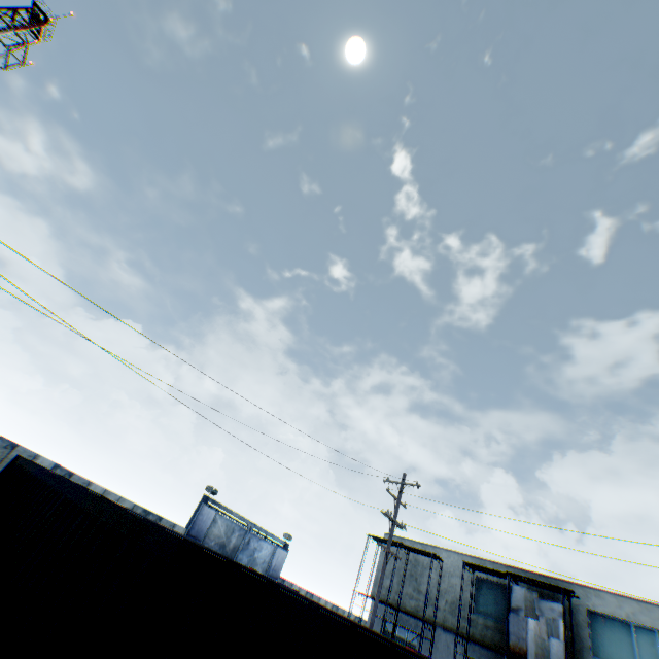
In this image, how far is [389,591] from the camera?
28.2m

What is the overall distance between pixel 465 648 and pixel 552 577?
7.73m

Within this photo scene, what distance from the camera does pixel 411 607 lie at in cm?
2659

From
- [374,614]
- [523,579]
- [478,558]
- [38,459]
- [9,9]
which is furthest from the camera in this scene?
[9,9]

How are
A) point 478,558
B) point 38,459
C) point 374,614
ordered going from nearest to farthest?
point 374,614 → point 38,459 → point 478,558

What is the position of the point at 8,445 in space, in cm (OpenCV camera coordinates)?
(-1942, 701, 1995)

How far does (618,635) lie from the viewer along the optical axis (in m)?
19.9

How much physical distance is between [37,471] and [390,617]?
31053 millimetres

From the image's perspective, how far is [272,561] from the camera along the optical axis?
104ft

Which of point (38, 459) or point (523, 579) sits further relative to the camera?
point (523, 579)

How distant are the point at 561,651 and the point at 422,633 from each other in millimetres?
10058

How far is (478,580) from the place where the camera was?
25.5m

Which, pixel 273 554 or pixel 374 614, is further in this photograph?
pixel 273 554

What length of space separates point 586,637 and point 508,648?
4.94 m

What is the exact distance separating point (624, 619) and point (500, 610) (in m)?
7.12

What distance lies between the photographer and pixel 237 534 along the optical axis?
97.6ft

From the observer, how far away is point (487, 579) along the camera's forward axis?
25.2 metres

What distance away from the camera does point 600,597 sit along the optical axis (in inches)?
832

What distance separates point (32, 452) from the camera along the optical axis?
20672 mm

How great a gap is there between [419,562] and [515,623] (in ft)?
28.9

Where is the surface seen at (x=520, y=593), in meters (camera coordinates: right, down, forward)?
(12.47, 17.25, 21.52)

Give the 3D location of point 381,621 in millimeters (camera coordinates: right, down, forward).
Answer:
(4295, 24114, 27219)

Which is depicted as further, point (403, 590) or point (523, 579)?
point (403, 590)
